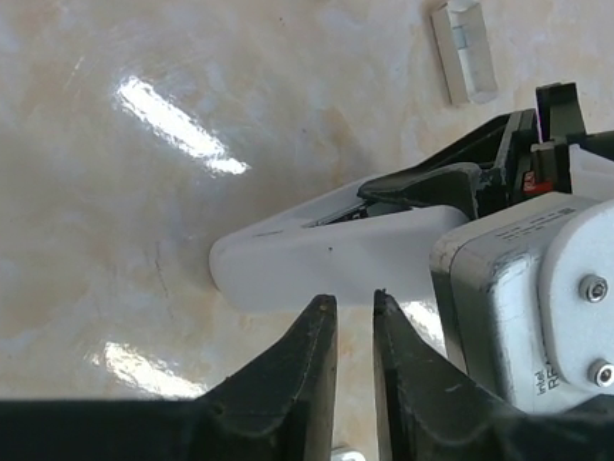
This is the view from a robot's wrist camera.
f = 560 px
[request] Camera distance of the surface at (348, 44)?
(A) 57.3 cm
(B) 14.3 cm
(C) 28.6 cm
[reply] C
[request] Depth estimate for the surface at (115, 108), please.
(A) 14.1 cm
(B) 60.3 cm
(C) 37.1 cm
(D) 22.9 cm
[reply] D
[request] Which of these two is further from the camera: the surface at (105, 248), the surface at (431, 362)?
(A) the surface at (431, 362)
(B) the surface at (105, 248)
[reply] B
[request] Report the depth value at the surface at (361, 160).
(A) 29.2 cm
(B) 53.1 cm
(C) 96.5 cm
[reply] A
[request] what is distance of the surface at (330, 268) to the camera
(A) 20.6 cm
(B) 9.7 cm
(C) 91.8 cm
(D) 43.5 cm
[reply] A
